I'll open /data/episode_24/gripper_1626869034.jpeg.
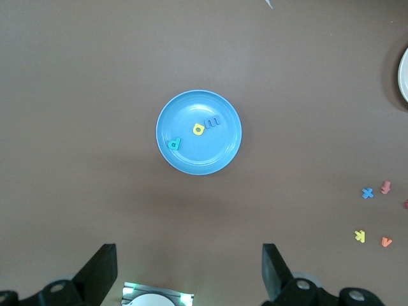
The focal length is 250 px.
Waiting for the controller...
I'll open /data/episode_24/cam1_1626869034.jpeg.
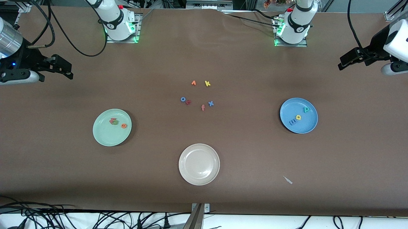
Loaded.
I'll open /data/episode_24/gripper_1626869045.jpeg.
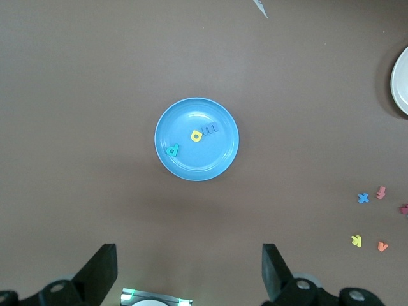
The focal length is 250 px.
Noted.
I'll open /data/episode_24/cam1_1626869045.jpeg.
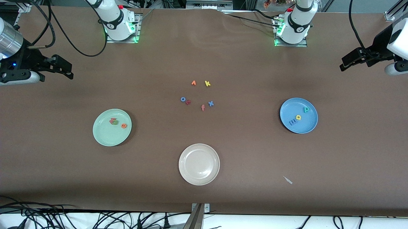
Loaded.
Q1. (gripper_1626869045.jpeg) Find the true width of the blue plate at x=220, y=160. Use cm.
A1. 19.9 centimetres.

